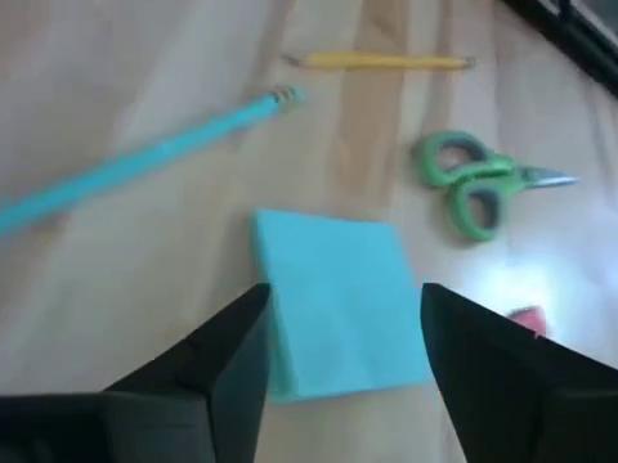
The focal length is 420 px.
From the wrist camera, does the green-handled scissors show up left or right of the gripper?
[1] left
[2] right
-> 2
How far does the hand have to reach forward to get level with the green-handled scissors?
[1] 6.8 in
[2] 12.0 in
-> 1
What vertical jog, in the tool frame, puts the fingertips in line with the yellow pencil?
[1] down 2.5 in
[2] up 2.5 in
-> 2
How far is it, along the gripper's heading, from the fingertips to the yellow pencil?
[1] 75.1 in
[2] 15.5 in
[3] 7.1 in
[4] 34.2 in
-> 3
